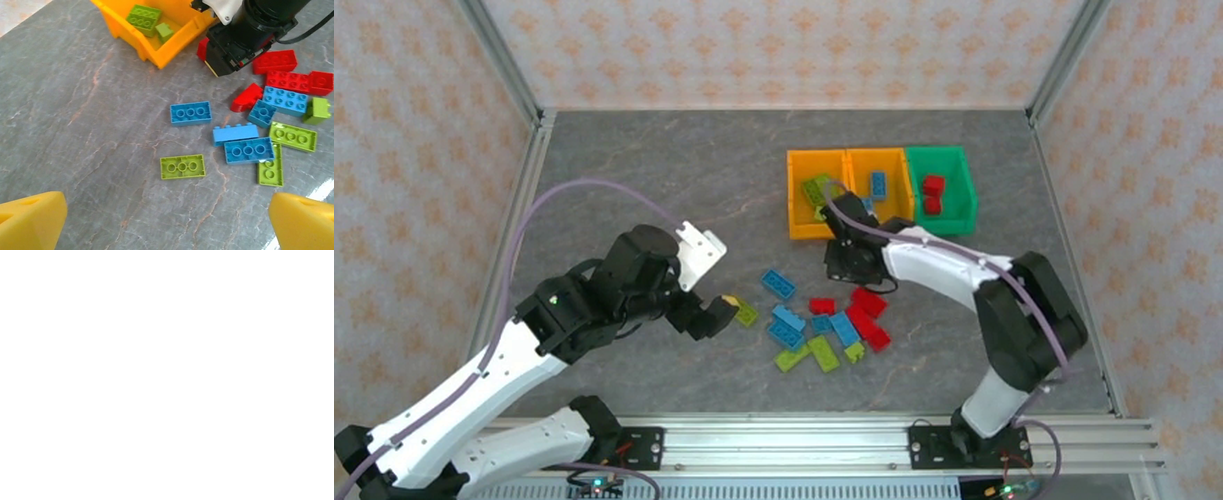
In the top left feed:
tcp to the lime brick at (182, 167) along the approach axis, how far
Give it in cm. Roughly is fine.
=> 19 cm
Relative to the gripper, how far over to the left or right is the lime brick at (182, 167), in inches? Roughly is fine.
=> Right: 1 in
